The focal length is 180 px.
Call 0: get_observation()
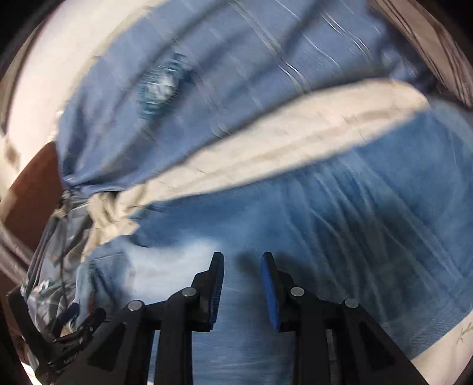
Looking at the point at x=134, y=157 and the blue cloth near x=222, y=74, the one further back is the point at x=134, y=157.
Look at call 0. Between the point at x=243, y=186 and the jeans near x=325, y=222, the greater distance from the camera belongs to the point at x=243, y=186.
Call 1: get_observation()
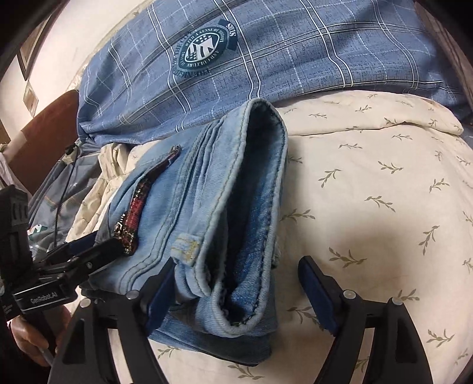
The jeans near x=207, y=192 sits 10.2 centimeters from the camera.
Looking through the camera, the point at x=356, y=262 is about 10.0 centimeters away.
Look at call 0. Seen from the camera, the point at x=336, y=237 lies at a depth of 11.4 centimeters.
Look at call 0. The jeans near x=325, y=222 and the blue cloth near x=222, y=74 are 32.6 centimeters apart.
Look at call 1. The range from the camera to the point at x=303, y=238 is 12.7 centimeters.
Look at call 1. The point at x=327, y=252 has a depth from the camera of 11.4 centimeters.
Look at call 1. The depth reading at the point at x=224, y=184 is 9.6 centimeters.
